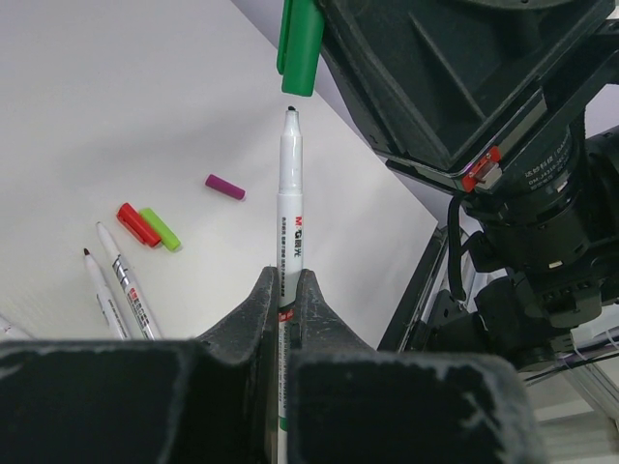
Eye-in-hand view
Along the camera's viewing axis, pixel [416, 166] is 0.17m out.
Seen from the camera, pixel [495, 19] lies at a depth of 0.14m.
Relative to the camera, pixel [422, 327] is deeper than pixel [424, 14] by 0.33m.
